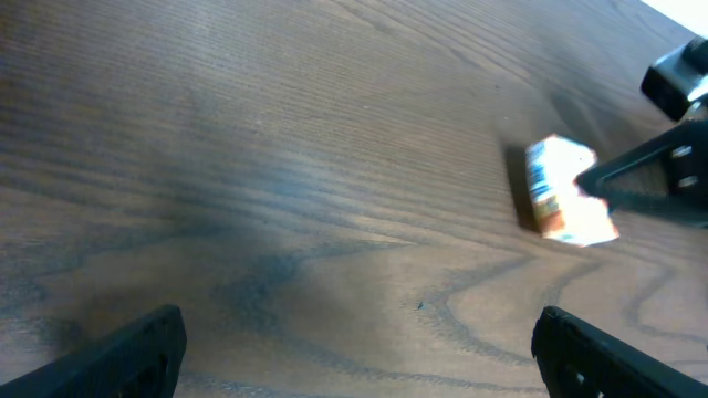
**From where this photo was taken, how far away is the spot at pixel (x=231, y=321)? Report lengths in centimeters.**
16.1 centimeters

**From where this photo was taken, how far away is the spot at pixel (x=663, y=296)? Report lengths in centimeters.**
32.1 centimeters

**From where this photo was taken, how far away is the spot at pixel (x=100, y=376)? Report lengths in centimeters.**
6.8 centimeters

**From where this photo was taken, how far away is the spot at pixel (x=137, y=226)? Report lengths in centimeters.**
15.8 centimeters

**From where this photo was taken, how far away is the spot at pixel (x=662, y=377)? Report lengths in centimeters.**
6.1 centimeters

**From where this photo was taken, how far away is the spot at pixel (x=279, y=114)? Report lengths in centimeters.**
21.4 centimeters

